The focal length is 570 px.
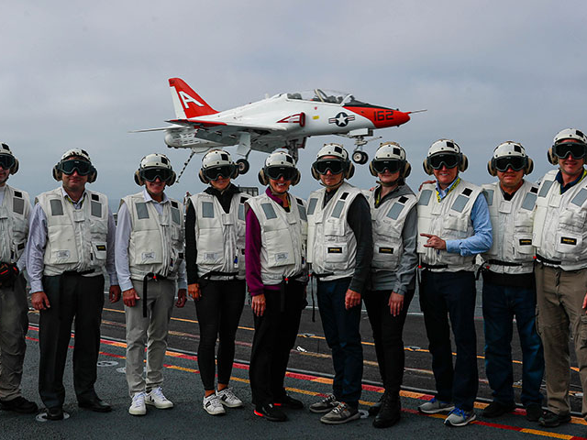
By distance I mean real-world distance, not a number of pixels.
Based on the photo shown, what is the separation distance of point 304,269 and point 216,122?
2734 cm

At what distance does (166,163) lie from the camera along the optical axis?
5.26 metres

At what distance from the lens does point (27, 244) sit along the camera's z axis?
4998 millimetres

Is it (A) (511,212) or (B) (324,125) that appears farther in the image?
(B) (324,125)

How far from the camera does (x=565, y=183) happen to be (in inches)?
182

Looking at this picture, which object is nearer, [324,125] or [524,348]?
[524,348]

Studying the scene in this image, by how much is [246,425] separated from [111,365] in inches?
102

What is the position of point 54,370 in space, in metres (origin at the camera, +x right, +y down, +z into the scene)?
(-2.08, 1.31, 4.90)

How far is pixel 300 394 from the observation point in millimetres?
5652

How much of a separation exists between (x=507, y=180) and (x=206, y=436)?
10.7 ft

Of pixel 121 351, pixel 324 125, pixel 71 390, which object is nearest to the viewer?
pixel 71 390

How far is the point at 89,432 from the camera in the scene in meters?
4.60

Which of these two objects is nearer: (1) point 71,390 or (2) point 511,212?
(2) point 511,212

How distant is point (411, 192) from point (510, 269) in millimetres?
1044

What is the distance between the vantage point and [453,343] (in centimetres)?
779

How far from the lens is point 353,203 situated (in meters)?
4.81

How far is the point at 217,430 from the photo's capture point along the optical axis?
15.3ft

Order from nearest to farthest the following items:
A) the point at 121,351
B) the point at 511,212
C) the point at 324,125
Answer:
the point at 511,212, the point at 121,351, the point at 324,125

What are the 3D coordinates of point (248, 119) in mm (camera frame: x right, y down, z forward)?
(-2622, -5790, 32698)

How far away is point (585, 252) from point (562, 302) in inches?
17.2

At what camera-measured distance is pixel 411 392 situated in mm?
5657

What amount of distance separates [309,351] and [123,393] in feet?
8.68

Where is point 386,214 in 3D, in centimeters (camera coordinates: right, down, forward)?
(79, -4, 486)
